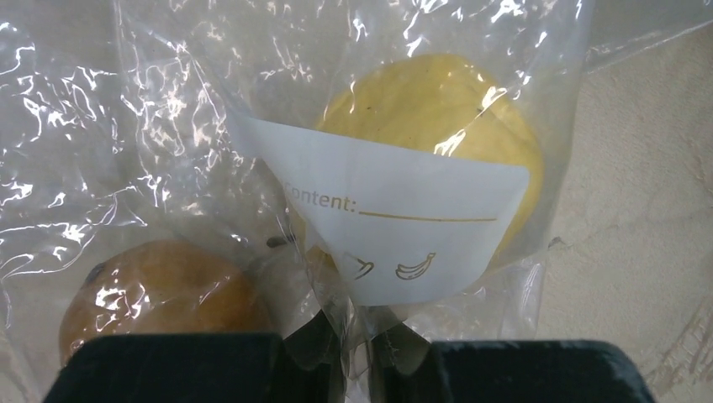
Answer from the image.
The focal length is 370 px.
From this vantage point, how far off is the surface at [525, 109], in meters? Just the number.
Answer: 0.161
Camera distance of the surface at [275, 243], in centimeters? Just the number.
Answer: 15.9
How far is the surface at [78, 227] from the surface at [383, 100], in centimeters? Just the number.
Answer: 13.5
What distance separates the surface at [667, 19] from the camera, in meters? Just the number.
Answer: 0.158
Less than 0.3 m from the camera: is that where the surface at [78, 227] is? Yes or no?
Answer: Yes.
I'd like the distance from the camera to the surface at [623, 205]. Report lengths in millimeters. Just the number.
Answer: 178
